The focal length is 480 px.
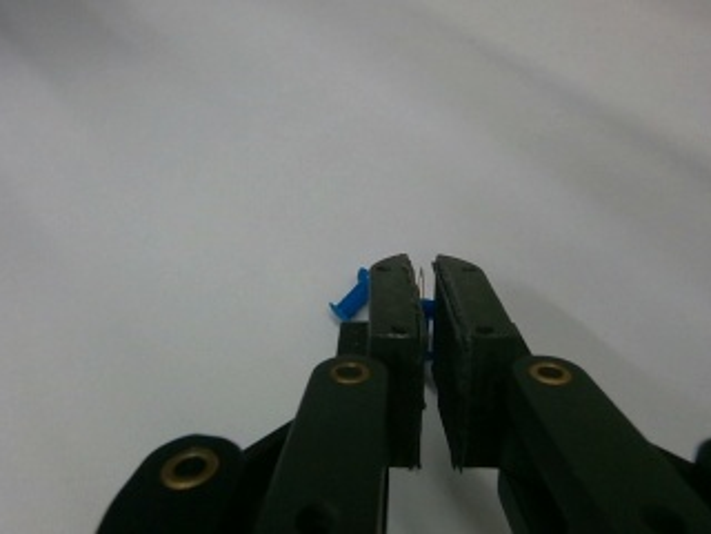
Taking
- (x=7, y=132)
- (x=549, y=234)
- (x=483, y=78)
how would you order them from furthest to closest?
(x=7, y=132) → (x=483, y=78) → (x=549, y=234)

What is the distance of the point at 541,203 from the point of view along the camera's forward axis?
0.13 meters

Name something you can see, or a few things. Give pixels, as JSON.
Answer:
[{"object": "blue pushpin", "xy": [427, 308]}]

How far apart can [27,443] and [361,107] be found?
0.13 m

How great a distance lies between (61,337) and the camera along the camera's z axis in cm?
13.4

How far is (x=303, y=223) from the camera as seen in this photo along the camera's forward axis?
0.14 m

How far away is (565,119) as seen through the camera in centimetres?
14.6

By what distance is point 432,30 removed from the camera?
17.7 centimetres

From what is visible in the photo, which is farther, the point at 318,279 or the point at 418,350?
the point at 318,279

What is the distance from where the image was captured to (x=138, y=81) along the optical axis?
0.19m

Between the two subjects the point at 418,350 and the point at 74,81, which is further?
the point at 74,81

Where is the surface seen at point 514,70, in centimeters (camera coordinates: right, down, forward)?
(5.4, -6.7, 16.0)

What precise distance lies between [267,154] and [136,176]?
0.04m

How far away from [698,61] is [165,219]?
17.7cm

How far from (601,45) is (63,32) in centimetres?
21.5

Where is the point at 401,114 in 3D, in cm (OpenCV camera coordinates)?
(1.5, -5.0, 15.7)

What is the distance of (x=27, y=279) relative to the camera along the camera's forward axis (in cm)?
14.6

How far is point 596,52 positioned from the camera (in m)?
0.16
